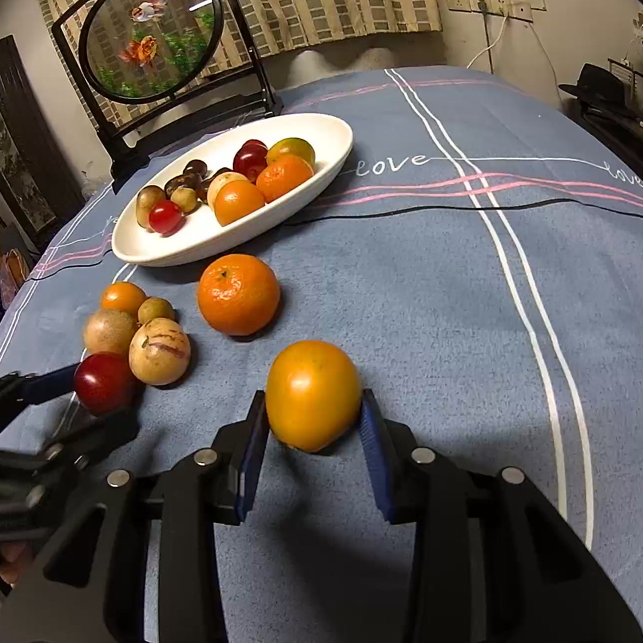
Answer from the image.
Question: Pushing a blind up over this picture from the bottom, which disappears first: the tangerine at (288, 171) or the smooth orange-yellow persimmon-like fruit at (313, 392)?
A: the tangerine
B: the smooth orange-yellow persimmon-like fruit
Answer: B

Question: Which way should the red fruit at (106, 386) slide to reach the farther side edge of the photo, left or right?
A: right
B: left
Answer: A

Question: Suppose the red fruit at (106, 386) is pushed on its right side, camera view. Does it slide toward the smooth orange-yellow persimmon-like fruit at (313, 392)?
A: yes
B: no
Answer: B

